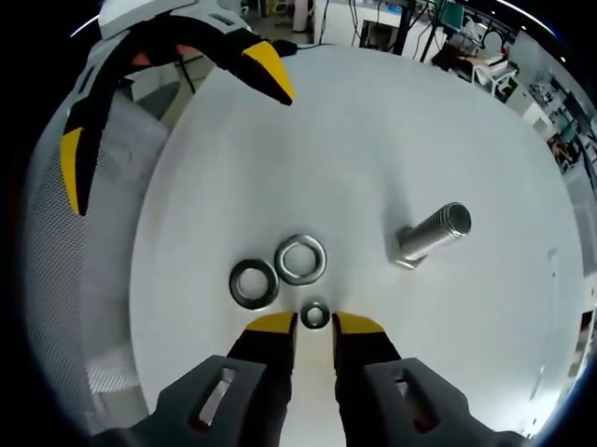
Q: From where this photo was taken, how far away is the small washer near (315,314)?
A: 0.122 m from the camera.
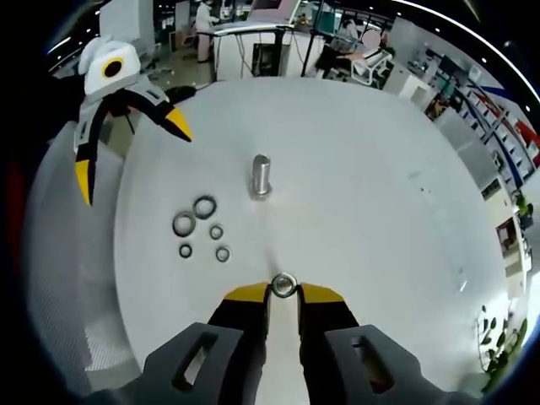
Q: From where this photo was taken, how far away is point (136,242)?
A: 0.186 m from the camera.
